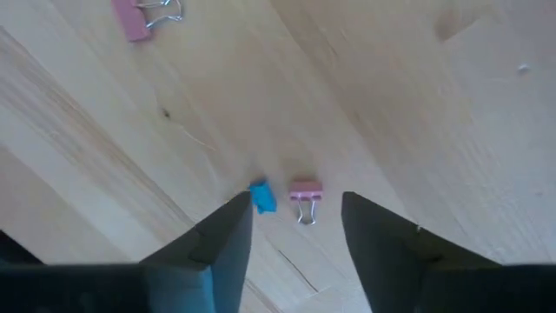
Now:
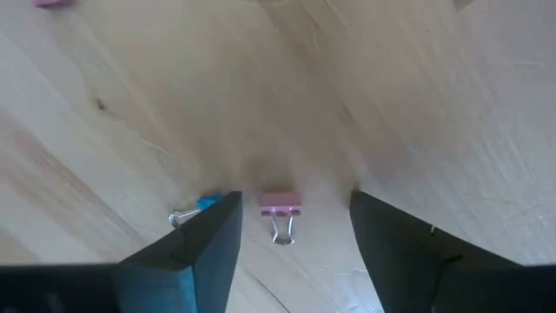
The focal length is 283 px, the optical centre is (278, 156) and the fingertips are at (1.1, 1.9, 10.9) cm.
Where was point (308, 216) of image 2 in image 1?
[327, 201]
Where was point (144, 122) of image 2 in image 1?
[198, 125]
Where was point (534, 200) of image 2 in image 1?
[506, 186]
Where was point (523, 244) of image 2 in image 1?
[499, 222]
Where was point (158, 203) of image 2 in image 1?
[206, 192]
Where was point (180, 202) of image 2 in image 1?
[225, 190]
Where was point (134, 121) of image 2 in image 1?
[190, 125]
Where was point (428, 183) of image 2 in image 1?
[422, 172]
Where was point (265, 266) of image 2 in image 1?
[290, 243]
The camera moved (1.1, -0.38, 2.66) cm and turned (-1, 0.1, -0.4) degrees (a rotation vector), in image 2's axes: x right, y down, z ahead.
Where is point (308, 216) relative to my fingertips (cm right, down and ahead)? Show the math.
Match in image 1: (327, 201)
Lens distortion: small
Corrected for the turn = (327, 201) rotated by (1, -0.1, 0.4) degrees = (326, 196)
Disparity in y = 196 - 216 = -20 px
Pixels from centre = 196 - 156 = 40 px
Depth = (focal length * move down - pixels from centre * move ahead) / disparity = (283 * (-0.38) - 40 * 2.66) / (-20) = (-107.54 - 106.4) / (-20) = -213.94 / (-20) = 10.7 cm
Right of the camera = (x - centre x) * depth / focal length = (308 - 278) * 10.7 / 283 = 1.1 cm
Down from the camera = (y - centre y) * depth / focal length = (216 - 156) * 10.7 / 283 = 2.3 cm
From the fingertips = (right, down, depth) - fingertips = (1.1, 2.3, 10.7) - (1.1, 1.9, 10.9) = (0.0, 0.4, -0.2) cm
Is that point where the fingertips would close? yes
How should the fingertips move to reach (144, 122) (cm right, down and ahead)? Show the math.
Match in image 1: (198, 125)
Lens distortion: small
Corrected for the turn = (198, 125) rotated by (1, -0.1, 0.4) degrees = (198, 119)
Disparity in x = 198 - 144 = 54 px
Pixels from centre = 198 - 278 = -80 px
Depth = (focal length * move right - pixels from centre * move ahead) / disparity = (283 * 1.1 - (-80) * 2.66) / 54 = (311.3 - (-212.8)) / 54 = 524.1 / 54 = 9.7 cm
Right of the camera = (x - centre x) * depth / focal length = (144 - 278) * 9.7 / 283 = -4.6 cm
Down from the camera = (y - centre y) * depth / focal length = (122 - 156) * 9.7 / 283 = -1.2 cm
From the fingertips = (right, down, depth) - fingertips = (-4.6, -1.2, 9.7) - (1.1, 1.9, 10.9) = (-5.7, -3.1, -1.2) cm
Is that point where the fingertips would close? no
